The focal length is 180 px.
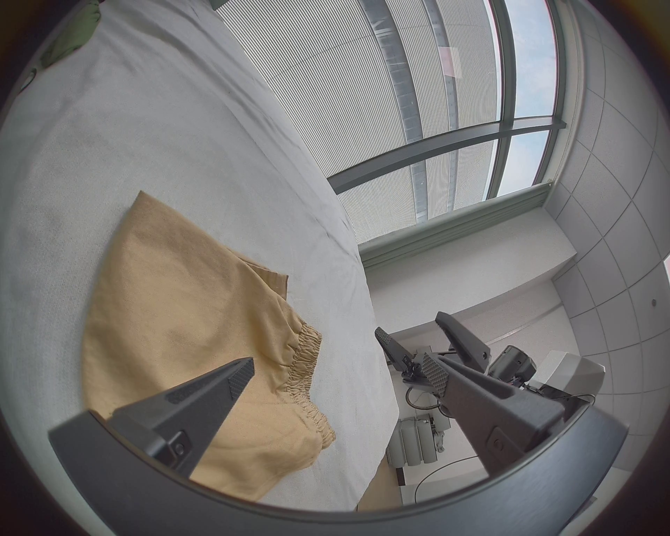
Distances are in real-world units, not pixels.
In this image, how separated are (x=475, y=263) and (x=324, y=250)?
6.267 feet

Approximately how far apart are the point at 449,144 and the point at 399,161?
0.421 meters

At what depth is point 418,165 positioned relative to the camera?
1215 mm

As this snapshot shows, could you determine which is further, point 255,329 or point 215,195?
point 215,195

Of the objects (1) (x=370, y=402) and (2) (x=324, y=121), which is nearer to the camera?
(1) (x=370, y=402)

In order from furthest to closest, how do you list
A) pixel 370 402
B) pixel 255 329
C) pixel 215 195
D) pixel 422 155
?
1. pixel 422 155
2. pixel 370 402
3. pixel 215 195
4. pixel 255 329

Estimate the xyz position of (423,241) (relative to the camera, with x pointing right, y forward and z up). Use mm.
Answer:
(923, 1768, 282)

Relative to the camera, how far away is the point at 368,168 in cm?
121.6

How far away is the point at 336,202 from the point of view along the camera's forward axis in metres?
1.121

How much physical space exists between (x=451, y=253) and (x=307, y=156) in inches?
70.80

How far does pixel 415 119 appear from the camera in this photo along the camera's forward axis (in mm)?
981

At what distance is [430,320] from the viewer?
1.670 metres

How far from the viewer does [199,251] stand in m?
0.126

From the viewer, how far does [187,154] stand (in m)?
0.164

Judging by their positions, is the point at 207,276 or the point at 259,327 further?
the point at 259,327

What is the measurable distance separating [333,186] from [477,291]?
1.725 m

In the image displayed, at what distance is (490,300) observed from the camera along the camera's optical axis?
152.7 cm

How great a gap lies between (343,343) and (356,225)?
1.356 m

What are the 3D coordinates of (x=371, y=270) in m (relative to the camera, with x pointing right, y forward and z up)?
(0.427, 2.065, -0.019)

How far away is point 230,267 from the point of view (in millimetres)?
151

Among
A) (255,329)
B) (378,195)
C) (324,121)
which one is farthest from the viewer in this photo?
(378,195)

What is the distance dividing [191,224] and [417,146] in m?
1.511

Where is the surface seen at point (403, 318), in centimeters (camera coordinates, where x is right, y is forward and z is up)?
(72.2, 178.4, -51.7)
